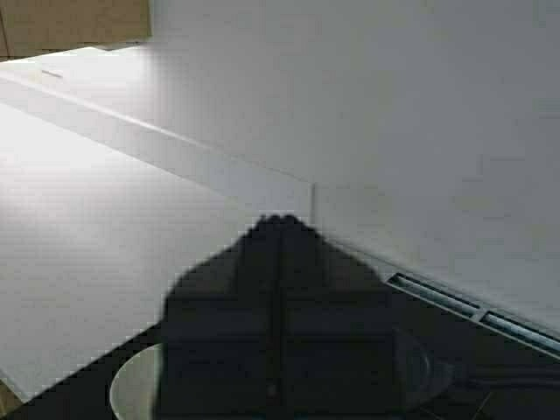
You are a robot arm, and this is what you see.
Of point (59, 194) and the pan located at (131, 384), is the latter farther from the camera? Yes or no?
No.
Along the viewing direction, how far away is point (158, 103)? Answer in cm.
Point (158, 103) appears at a camera distance of 130.3 centimetres.
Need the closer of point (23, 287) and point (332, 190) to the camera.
Of the two, point (23, 287) and point (332, 190), the one nearest the camera is point (23, 287).
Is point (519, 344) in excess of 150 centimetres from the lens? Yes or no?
No.
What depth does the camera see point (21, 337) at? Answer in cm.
Relative to the camera, point (21, 337) sits at a depth of 80.2 centimetres.
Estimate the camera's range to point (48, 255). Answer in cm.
The z-distance from the camera to point (48, 255) is 100.2 centimetres.
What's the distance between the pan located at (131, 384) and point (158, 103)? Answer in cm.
The vector from the pan located at (131, 384) to point (158, 103) has a length of 76.1 centimetres.
